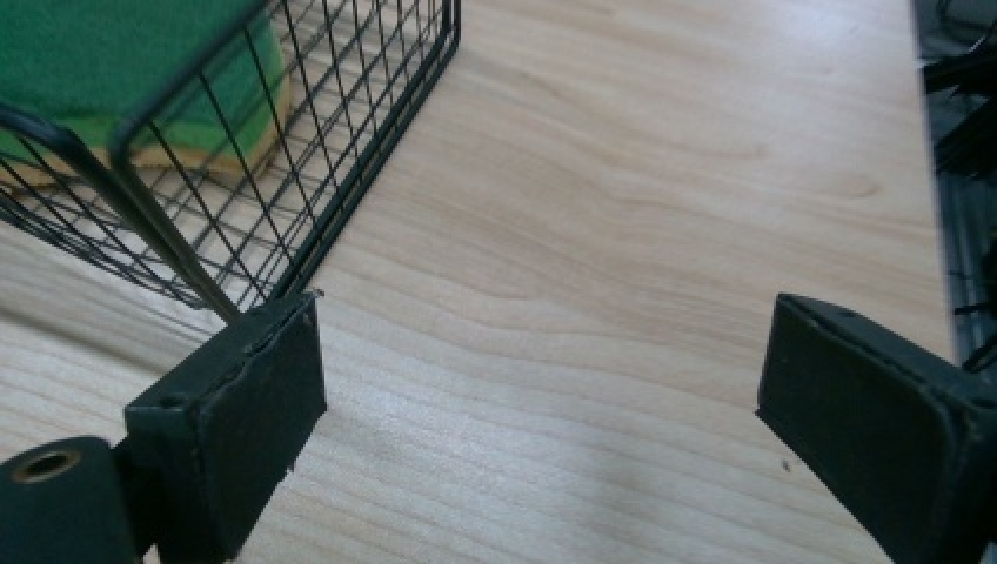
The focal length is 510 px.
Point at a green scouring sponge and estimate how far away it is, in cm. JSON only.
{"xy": [92, 52], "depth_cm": 15.1}
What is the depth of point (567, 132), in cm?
18.9
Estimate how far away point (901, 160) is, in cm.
19.5
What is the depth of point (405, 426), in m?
0.133
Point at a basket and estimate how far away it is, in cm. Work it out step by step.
Position in the image: (285, 200)
Opposite edges: (47, 241), (439, 77)
Size in the image = sqrt((439 - 47)^2 + (241 - 77)^2) = 425 px
Physical size ≈ 13.7 cm
Depth = focal length * physical size / size in the image = 510 * 13.7 / 425 = 16.4 cm
